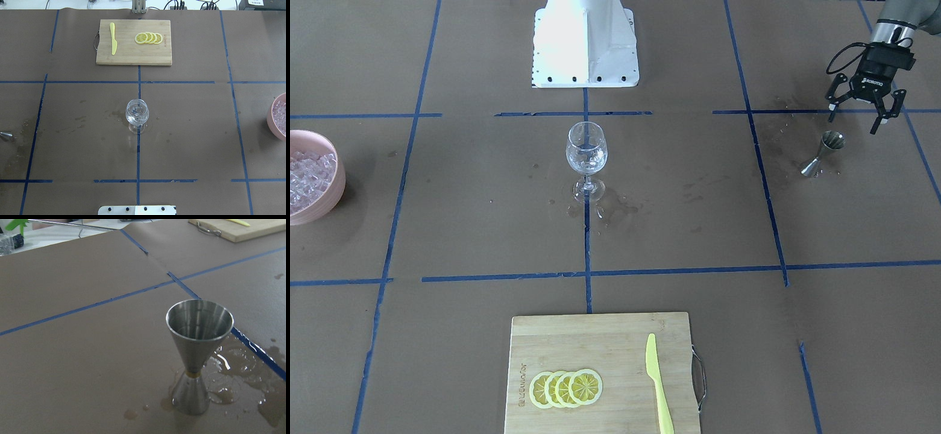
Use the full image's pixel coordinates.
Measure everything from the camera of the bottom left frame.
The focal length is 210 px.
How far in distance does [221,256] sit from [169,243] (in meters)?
0.154

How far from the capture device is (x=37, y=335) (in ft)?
1.109

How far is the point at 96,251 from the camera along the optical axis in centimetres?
57.2

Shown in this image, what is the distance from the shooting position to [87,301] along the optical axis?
15.55 inches

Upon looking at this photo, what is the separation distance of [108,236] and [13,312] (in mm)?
392

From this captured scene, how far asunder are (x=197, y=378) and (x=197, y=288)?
0.225 meters

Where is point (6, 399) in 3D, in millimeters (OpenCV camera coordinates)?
(-170, 88, 256)

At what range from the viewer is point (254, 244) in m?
0.502

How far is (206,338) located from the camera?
17.5 centimetres

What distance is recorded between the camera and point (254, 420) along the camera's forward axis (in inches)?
8.12

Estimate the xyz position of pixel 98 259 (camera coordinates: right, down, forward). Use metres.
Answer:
(-0.115, -0.173, 0.531)

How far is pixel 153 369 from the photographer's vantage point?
0.265m

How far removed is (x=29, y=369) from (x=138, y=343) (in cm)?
15.5

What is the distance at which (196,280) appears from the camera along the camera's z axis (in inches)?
16.13

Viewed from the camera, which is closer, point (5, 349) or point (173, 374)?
point (173, 374)

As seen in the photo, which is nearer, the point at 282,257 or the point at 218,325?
the point at 218,325

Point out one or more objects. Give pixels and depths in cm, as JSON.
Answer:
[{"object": "jigger", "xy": [197, 353], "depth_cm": 15.7}]

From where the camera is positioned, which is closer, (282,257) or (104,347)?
(104,347)
